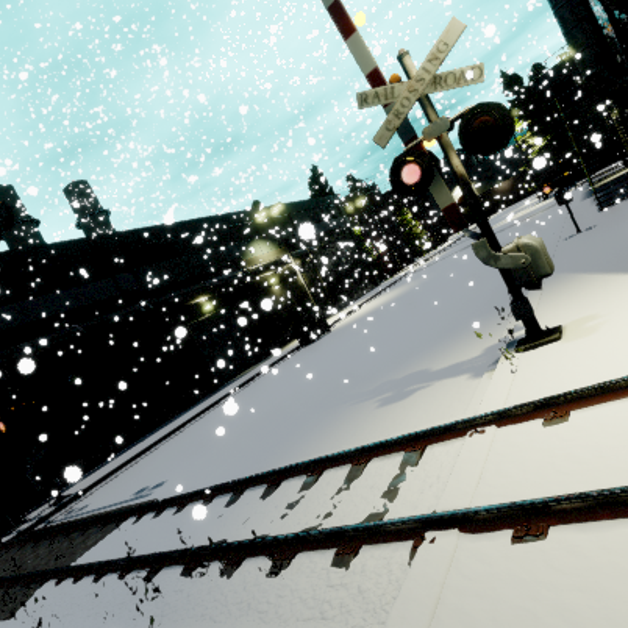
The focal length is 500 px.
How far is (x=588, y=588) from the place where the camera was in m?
3.16

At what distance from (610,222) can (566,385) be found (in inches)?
550

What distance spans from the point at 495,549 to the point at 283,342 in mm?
33892

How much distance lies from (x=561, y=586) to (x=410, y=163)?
22.4 ft

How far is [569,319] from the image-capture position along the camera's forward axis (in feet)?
30.2

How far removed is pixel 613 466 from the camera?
14.2 ft

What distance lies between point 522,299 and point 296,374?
1397 cm

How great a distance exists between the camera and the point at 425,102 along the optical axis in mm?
8539

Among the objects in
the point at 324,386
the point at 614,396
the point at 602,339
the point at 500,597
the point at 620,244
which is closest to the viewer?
the point at 500,597

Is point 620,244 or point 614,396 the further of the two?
point 620,244

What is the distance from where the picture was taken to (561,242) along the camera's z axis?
752 inches

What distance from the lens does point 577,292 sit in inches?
426

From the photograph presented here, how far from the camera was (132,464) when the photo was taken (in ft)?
61.1

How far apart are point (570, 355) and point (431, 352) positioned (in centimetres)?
575

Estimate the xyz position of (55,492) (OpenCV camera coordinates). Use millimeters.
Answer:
(-6618, 4575, 11691)

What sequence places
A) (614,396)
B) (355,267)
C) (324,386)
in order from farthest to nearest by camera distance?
(355,267) → (324,386) → (614,396)

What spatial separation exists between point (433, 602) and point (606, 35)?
91.7ft

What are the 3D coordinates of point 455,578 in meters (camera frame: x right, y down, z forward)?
(1.05, 2.02, 3.75)

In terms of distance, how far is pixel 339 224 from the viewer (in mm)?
54835

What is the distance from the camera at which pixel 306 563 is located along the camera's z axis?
198 inches

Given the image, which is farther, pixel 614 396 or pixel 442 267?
pixel 442 267

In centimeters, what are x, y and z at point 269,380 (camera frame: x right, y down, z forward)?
(-229, 333, 2404)

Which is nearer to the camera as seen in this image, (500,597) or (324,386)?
(500,597)
